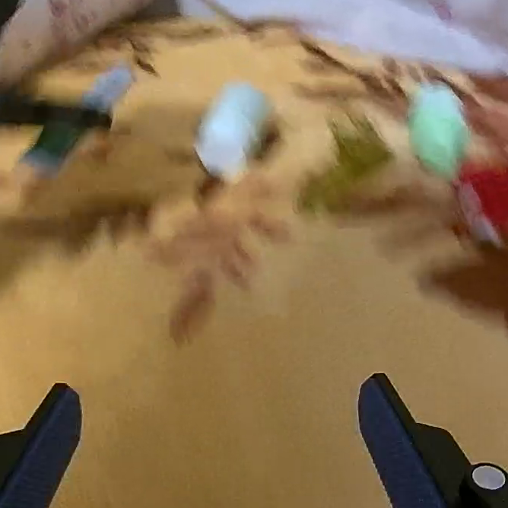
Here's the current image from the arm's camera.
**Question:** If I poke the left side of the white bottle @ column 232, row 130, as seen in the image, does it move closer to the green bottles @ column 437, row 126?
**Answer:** yes

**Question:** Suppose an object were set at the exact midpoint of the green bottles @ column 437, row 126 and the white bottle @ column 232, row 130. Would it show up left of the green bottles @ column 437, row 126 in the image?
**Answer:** yes

